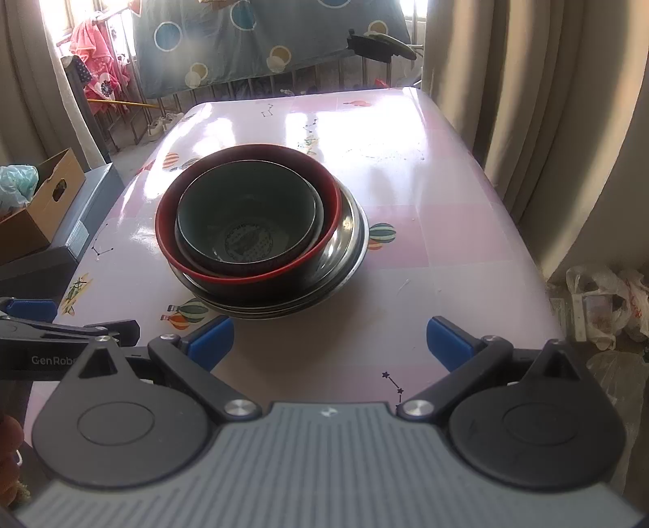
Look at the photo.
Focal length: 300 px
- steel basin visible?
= yes
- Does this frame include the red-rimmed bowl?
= yes
